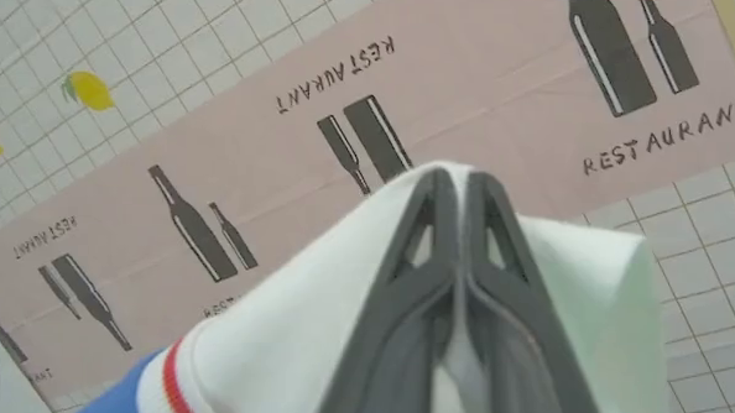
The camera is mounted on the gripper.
Please verify whether the lens is less than 1200 mm from the spot at pixel 452,0. Return a boolean.
true
Of the spot at pixel 588,203 and the spot at pixel 155,220, which lies nearer to the camera?
the spot at pixel 588,203
From where this photo was taken, how far away is the spot at pixel 41,162? Roughly is fine.
approx. 944 mm
The spot at pixel 645,3 and the spot at pixel 265,255: how much farther off is the second one? Roughly is fine.
approx. 317 mm
Camera distance of the spot at pixel 69,204? Roughly is fine.
approx. 959 mm
